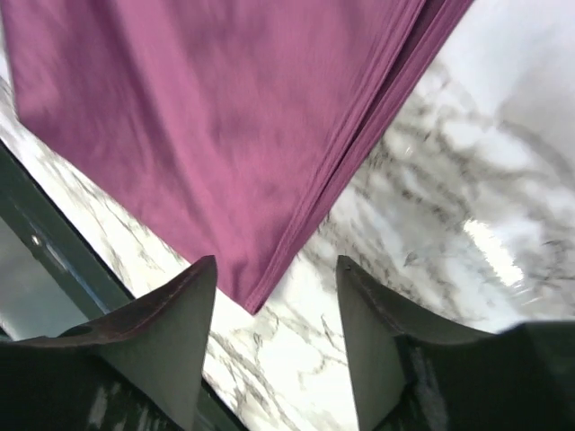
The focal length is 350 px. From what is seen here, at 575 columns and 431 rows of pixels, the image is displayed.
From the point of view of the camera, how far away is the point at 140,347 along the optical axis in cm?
7.1

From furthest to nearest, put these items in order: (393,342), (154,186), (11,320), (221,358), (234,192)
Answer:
(11,320) > (221,358) > (154,186) > (234,192) > (393,342)

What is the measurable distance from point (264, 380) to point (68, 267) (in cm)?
26.3

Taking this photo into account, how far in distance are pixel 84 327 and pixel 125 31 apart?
17.4 centimetres

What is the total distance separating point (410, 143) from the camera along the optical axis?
14.6 centimetres

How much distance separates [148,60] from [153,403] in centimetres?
17.7

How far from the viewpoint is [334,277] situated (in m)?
0.20

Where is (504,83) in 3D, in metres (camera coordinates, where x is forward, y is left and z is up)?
(0.121, -0.074, 0.046)

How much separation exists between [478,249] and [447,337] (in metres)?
0.10

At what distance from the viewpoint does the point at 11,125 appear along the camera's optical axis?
31.4 centimetres

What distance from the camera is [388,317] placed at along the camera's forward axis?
0.272ft

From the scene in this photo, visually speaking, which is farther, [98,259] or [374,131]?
[98,259]

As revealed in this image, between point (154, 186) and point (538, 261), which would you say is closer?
point (538, 261)

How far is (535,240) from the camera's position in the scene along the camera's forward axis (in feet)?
0.46

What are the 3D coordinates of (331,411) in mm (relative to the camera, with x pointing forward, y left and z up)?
(268, -32, -149)

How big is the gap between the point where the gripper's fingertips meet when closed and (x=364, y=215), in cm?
5.3

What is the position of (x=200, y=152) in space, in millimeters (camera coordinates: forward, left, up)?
(203, 51, 38)

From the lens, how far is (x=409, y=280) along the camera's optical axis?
178mm

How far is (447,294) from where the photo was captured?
0.17 meters

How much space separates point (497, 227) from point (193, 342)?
125 mm

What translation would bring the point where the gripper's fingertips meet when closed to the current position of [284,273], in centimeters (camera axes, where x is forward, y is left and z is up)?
(6.6, -0.3, -1.5)

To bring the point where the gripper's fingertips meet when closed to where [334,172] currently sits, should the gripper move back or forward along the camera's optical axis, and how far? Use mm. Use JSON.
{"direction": "forward", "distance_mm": 23}

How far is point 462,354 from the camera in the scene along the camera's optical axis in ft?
0.14

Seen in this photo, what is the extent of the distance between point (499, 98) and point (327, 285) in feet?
0.42

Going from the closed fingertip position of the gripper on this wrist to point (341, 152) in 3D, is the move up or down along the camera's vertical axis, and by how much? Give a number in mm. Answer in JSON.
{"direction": "up", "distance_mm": 49}

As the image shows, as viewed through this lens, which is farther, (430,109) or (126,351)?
(430,109)

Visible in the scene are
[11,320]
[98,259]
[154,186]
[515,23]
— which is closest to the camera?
[515,23]
